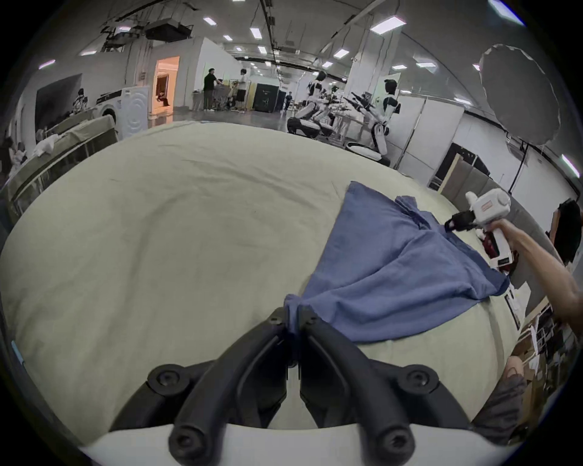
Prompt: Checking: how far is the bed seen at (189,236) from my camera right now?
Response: 17.8 cm

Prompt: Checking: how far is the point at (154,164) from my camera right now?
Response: 28.8 cm

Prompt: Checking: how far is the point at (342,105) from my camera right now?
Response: 305.0 cm

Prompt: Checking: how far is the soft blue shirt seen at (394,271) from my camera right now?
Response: 18.1 cm

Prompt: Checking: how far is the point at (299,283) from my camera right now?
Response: 17.0 cm

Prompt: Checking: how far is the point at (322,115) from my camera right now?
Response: 395.3 cm

